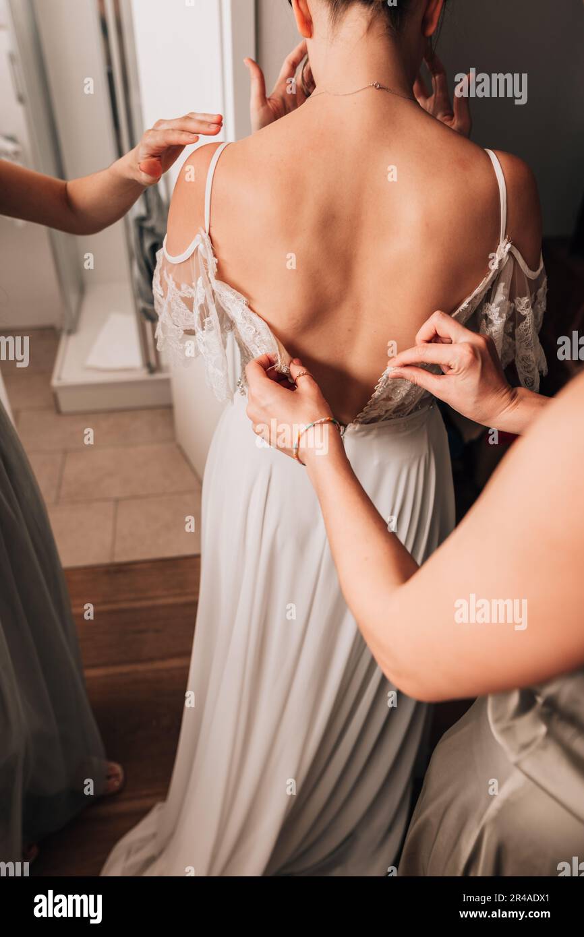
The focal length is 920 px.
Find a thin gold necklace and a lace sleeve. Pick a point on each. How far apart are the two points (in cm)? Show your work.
Thin gold necklace: at (365, 88), depth ≈ 93.2 cm
Lace sleeve: at (192, 317), depth ≈ 107.4 cm
Difference across the image ≈ 28.2 cm
Depth difference = 107.4 - 93.2 = 14.2 cm
Distance = √(difference across the image² + depth difference²) = √(28.2² + 14.2²) = 31.6 cm
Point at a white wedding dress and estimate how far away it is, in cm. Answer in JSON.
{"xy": [288, 611], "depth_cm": 120.4}
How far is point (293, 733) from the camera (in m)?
1.252
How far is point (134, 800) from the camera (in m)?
1.550
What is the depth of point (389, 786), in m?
1.370
